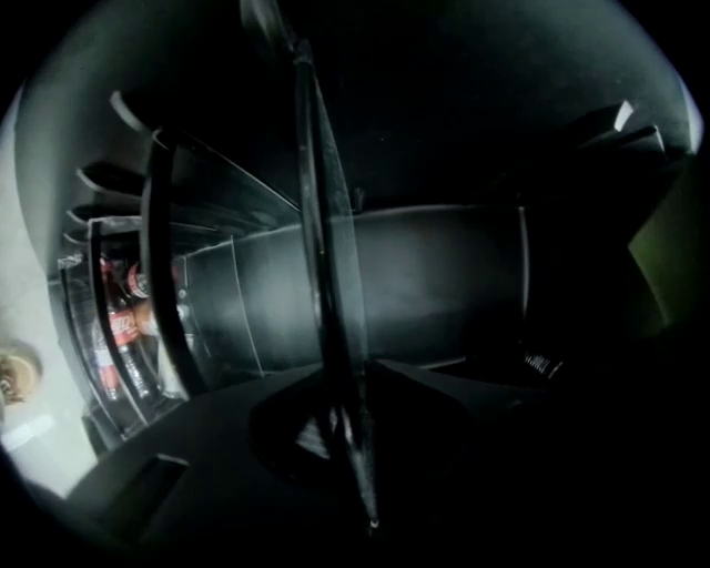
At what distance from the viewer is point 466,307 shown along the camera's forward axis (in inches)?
10.04

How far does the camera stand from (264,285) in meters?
0.276

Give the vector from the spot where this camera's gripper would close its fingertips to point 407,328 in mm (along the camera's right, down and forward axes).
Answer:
(79, 26, 161)

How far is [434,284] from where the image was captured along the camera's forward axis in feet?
0.847

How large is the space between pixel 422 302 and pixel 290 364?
263mm

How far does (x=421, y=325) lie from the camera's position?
0.878 feet

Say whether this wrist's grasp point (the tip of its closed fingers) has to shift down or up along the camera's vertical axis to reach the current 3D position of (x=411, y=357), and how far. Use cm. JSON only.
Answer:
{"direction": "down", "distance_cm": 7.9}

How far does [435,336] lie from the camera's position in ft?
0.871

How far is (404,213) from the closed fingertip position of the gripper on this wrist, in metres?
0.223

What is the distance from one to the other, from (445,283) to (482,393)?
238 millimetres

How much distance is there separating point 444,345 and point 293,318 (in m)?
0.270

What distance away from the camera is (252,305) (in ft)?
0.919

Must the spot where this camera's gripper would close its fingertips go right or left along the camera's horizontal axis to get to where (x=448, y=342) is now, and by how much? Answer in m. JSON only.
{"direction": "right", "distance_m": 0.155}

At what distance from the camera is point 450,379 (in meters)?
0.057

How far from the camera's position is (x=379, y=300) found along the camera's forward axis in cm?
27.2

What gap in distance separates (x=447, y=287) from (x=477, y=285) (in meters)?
0.057

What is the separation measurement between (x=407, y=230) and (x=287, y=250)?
198mm

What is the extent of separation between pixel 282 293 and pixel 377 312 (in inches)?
6.58

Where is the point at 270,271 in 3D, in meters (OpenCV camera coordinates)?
(-0.150, -0.019, 0.273)

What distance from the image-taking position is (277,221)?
23.8 centimetres

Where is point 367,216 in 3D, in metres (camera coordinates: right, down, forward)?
(0.018, -0.104, 0.255)

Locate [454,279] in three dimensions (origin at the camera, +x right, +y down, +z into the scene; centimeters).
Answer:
(16.2, -0.5, 25.3)
